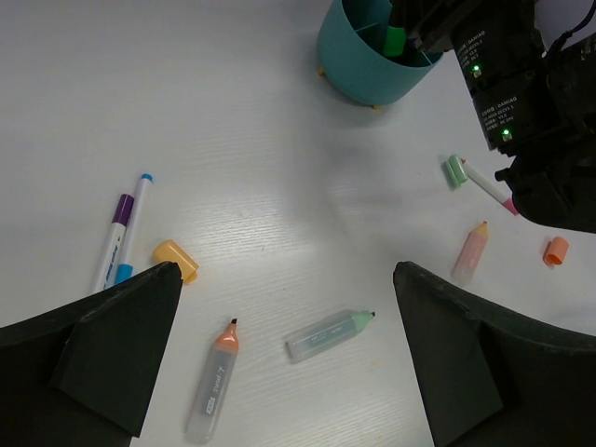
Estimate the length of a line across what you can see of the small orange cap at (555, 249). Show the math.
Physical size ≈ 4.6 cm
Opposite edges: (550, 265), (561, 237)
Size in the image = √((561 - 550)² + (265 - 237)²) = 30 px
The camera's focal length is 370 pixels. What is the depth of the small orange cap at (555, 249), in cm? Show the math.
Distance from the camera = focal length × physical size / size in the image = 370 × 4.6 / 30 = 56.7 cm
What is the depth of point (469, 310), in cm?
9.1
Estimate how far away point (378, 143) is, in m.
0.482
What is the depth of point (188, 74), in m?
0.413
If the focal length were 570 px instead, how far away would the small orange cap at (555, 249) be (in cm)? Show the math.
Distance from the camera = focal length × physical size / size in the image = 570 × 4.6 / 30 = 87.4 cm
